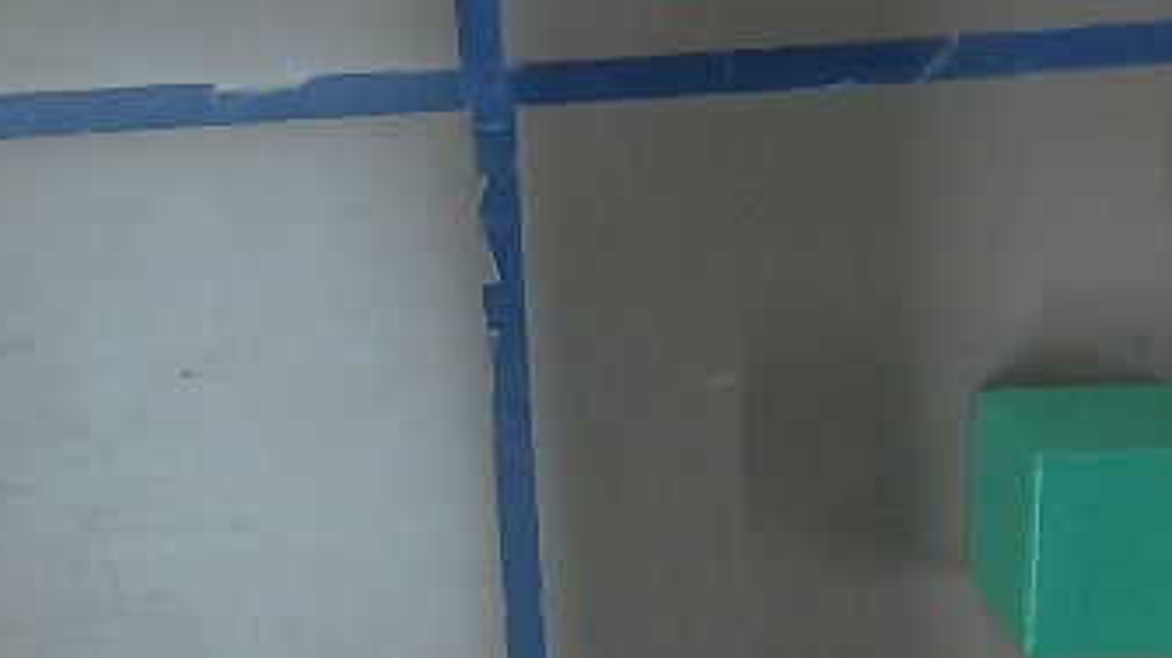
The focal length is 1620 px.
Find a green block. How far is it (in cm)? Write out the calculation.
Position in the image: (1117, 495)
Edges: (1114, 386), (1114, 656)
Apparent span = 656 - 386 = 270 px
Real span ≈ 6.4 cm
Depth = focal length * real span / apparent span = 1620 * 6.4 / 270 = 38.4 cm
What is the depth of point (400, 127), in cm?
37.8
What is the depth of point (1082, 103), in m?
0.374
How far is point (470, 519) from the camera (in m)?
0.407
